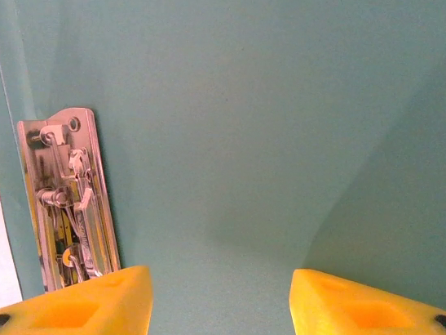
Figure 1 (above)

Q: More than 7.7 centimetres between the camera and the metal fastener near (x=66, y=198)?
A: Yes.
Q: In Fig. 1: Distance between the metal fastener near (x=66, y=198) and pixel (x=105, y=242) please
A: It comes to 2.2 centimetres.
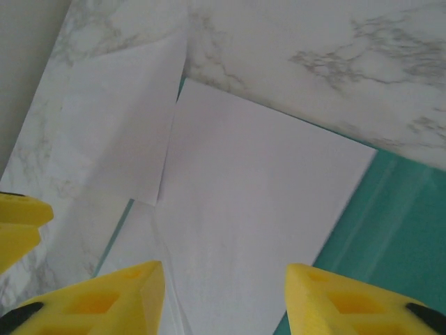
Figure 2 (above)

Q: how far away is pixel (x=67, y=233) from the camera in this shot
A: Roughly 40.7 centimetres.
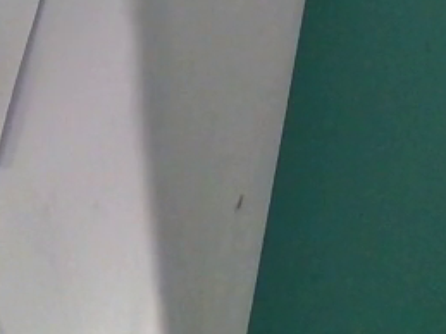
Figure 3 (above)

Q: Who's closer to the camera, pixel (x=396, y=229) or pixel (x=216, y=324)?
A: Pixel (x=396, y=229) sits closer.
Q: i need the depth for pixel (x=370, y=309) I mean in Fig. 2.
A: Estimated at 6.7 centimetres.
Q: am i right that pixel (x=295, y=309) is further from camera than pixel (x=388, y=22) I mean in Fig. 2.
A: No.
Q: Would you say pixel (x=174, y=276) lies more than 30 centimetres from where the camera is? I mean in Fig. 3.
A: No.
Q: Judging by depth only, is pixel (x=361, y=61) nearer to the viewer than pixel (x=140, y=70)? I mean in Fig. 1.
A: Yes.
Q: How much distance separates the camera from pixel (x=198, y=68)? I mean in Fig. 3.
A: It's about 15.3 centimetres away.
